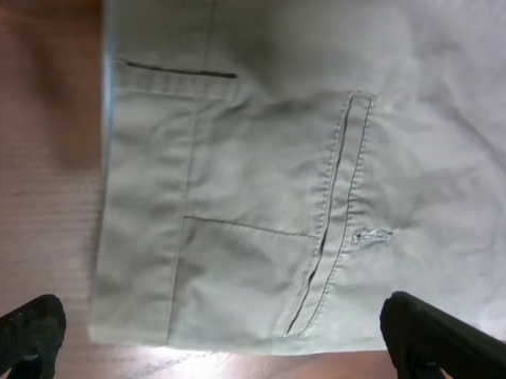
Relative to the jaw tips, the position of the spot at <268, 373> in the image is lower.
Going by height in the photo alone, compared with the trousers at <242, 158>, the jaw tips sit lower.
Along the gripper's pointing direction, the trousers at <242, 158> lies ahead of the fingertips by 3.3 inches.
